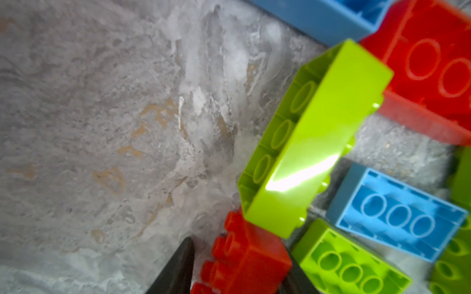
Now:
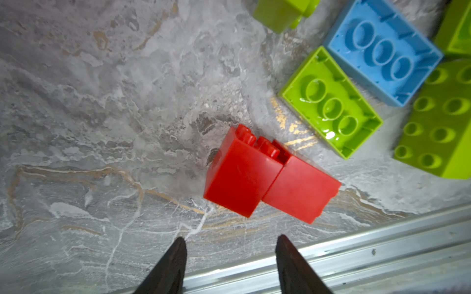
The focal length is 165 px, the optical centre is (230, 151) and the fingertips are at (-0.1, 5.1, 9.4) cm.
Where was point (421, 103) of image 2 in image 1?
[452, 246]
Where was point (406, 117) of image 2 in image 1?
[438, 256]
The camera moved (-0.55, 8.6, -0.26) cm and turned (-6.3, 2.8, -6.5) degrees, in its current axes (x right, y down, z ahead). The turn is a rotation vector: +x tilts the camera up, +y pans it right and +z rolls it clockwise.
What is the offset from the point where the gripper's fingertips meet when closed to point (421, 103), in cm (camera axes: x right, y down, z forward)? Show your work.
In image 1: (452, 246)
Lens distortion: small
With the camera's turn undone = (452, 246) rotated by (6.3, -2.8, 6.5) degrees = (409, 239)
Parallax in y = 239 - 103 = 136 px
Pixels from centre = 239 - 151 = 88 px
Depth = (focal length * move down - pixels from centre * move ahead) / parallax = (165 * 8.6 - 88 * (-0.26)) / 136 = (1419 - (-22.88)) / 136 = 1441.88 / 136 = 10.6 cm
Right of the camera ~ 12.3 cm
Down from the camera ~ -2.9 cm
Offset = (right, down, depth) - fingertips = (12.3, -2.9, 10.6) - (-0.1, 5.1, 9.4) = (12.4, -8.0, 1.2) cm
Between the fingers? no
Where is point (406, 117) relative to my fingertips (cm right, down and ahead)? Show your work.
In image 1: (438, 256)
Lens distortion: small
With the camera's turn undone = (438, 256) rotated by (6.3, -2.8, 6.5) degrees = (396, 247)
Parallax in y = 247 - 117 = 130 px
Pixels from centre = 247 - 151 = 96 px
Depth = (focal length * move down - pixels from centre * move ahead) / parallax = (165 * 8.6 - 96 * (-0.26)) / 130 = (1419 - (-24.96)) / 130 = 1443.96 / 130 = 11.1 cm
Right of the camera ~ 11.8 cm
Down from the camera ~ -2.1 cm
Offset = (right, down, depth) - fingertips = (11.8, -2.1, 11.1) - (-0.1, 5.1, 9.4) = (11.9, -7.2, 1.7) cm
Between the fingers? no
